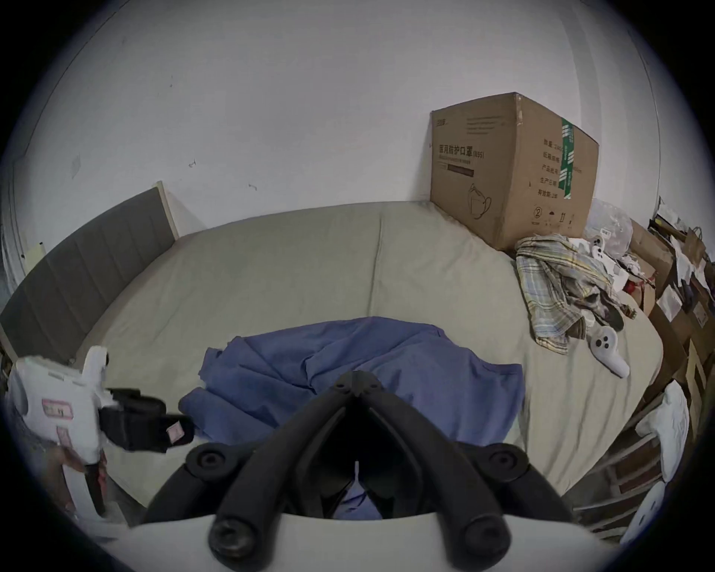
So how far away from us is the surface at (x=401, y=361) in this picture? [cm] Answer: About 25.5 cm.
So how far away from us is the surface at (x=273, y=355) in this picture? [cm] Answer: About 28.8 cm.
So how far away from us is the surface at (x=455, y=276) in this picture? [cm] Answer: About 45.7 cm.
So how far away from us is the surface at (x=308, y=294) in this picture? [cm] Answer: About 42.9 cm.
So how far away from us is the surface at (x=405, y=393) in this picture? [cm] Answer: About 21.7 cm.
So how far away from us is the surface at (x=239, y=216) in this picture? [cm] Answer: About 99.2 cm.
